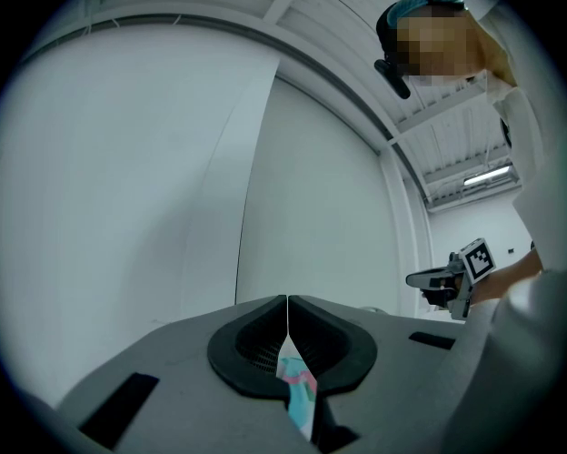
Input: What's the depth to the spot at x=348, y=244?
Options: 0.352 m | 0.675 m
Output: 0.675 m
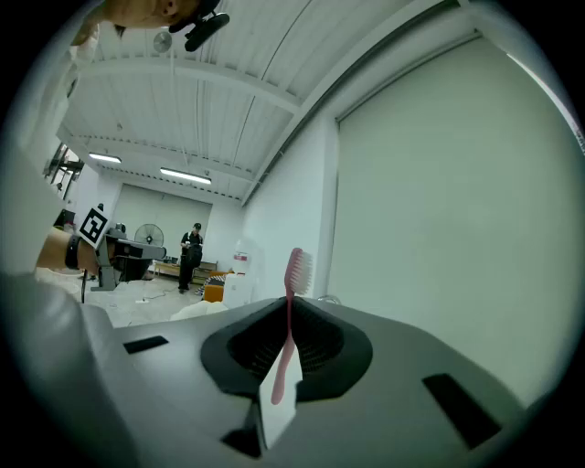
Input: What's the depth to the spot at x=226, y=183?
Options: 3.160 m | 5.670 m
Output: 3.160 m
